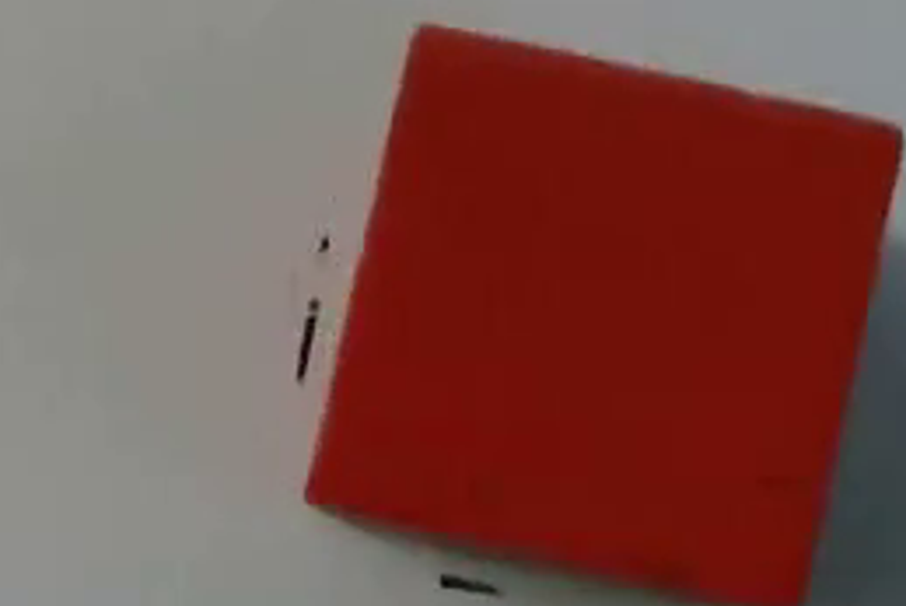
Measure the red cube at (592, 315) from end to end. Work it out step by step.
True span ~ 4.7 cm
Edge pixels: (363, 265), (852, 373)
Span in the image = sqrt((852 - 363)**2 + (373 - 265)**2) = 501 px
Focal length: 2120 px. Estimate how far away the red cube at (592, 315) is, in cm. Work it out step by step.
Depth = focal length * true span / span in the image = 2120 * 4.7 / 501 = 19.9 cm
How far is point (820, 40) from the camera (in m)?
0.26
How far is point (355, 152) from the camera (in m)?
0.26
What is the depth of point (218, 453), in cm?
26.3
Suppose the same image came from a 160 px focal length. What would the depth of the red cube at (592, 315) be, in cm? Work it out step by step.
Depth = focal length * true span / span in the image = 160 * 4.7 / 501 = 1.5 cm
